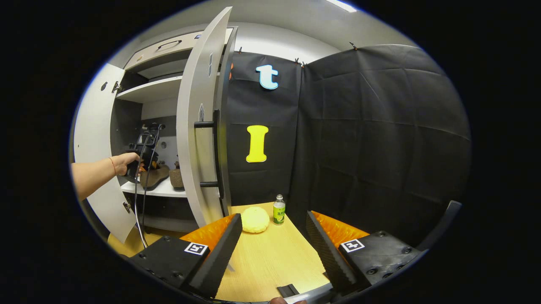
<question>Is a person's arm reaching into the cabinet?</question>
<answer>Yes, an arm is reaching in from the left.</answer>
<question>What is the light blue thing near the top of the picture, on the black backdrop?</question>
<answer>A letter t</answer>
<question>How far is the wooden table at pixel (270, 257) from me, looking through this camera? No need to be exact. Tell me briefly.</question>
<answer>In this image, the depth of the wooden table at pixel (270, 257) is roughly 18 inches.</answer>
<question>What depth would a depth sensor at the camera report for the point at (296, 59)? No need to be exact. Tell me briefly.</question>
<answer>Relative to the camera, the point at (296, 59) sits at a depth of 41 inches.</answer>
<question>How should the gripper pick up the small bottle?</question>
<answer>Close the jaws gently around its sides and keep it upright as you lift.</answer>
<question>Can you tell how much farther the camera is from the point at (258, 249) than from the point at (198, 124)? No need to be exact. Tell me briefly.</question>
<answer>The front-to-back separation from the point at (198, 124) back to the point at (258, 249) is 14 inches.</answer>
